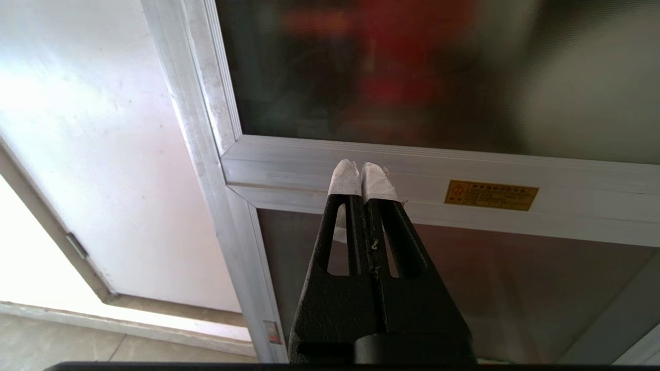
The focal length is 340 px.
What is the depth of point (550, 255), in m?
0.390
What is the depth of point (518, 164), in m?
0.326
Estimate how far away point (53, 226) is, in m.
0.927
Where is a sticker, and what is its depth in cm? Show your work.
Location: (487, 195)
Opposite edges: (447, 191), (533, 199)
Span in pixels = √((533 − 447)² + (199 − 191)²) = 86 px
True span ≈ 8.8 cm
Depth = focal length × true span ÷ span in pixels = 340 × 8.8 ÷ 86 = 34.8 cm
